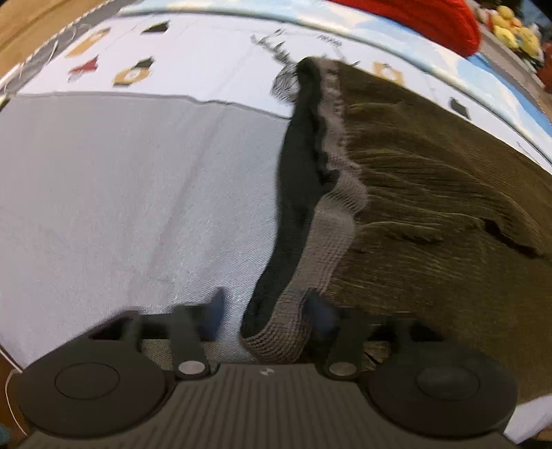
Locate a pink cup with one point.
Not in the image
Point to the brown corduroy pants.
(431, 193)
